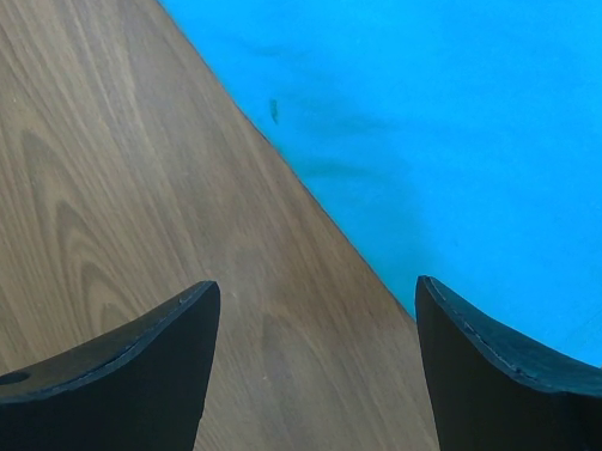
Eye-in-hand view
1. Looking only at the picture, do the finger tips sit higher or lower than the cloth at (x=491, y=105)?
lower
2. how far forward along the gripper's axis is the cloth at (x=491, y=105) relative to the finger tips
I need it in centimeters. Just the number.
9.3
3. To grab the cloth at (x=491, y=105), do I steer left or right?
right
